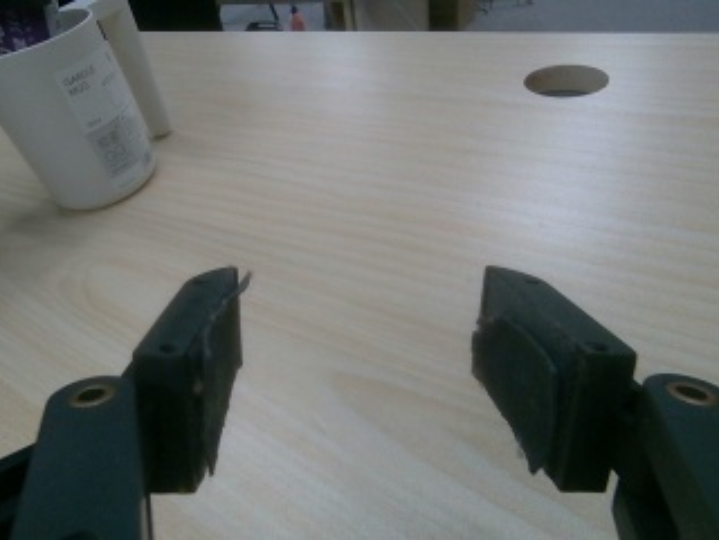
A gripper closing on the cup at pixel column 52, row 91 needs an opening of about 3 in.
